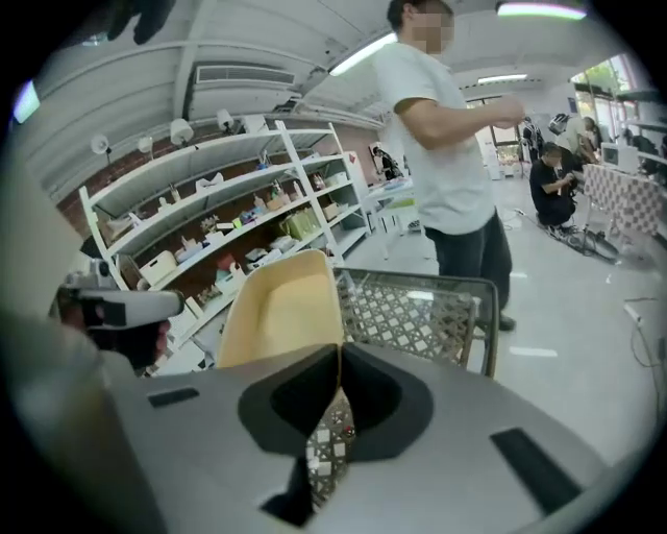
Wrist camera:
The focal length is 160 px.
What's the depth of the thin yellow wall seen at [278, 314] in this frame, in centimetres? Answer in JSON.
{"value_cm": 16.2}
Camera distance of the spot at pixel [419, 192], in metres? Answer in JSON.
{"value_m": 0.463}
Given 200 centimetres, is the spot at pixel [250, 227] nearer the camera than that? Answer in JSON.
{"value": true}
